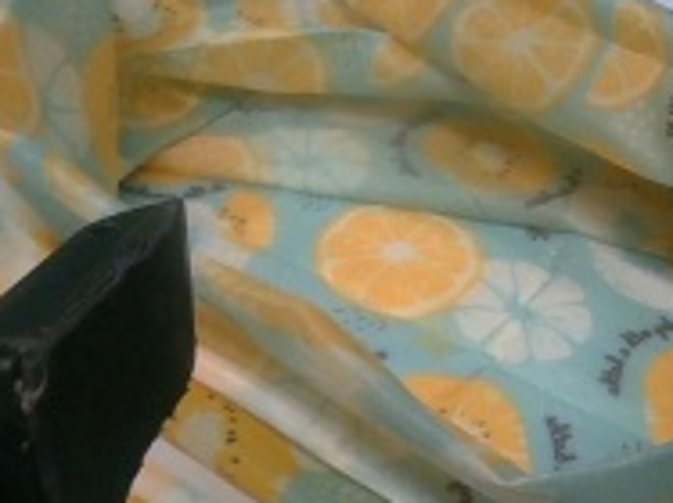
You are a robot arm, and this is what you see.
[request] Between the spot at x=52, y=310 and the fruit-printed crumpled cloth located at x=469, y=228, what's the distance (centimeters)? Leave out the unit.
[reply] 19.8
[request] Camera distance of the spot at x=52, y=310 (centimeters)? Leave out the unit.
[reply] 7.3
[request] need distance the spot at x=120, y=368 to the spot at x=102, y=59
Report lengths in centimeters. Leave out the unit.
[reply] 16.2
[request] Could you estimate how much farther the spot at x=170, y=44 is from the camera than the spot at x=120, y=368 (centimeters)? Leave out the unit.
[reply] 19.6
